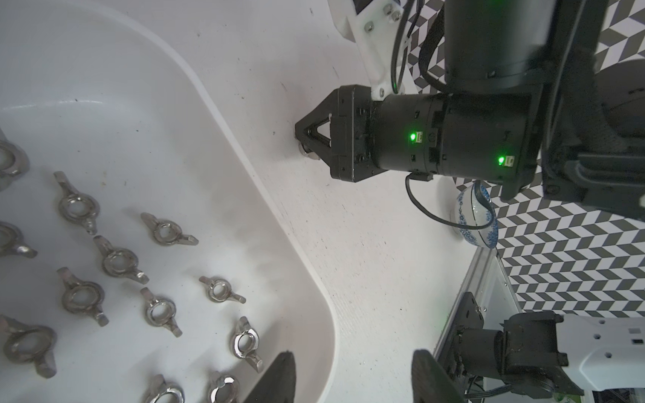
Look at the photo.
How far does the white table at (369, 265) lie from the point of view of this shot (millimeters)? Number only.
294

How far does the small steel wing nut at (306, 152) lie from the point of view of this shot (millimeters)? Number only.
260

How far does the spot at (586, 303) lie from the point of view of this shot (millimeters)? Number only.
476

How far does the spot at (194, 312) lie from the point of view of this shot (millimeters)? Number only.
171

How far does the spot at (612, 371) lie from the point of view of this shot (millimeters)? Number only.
218

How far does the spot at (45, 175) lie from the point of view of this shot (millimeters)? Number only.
143

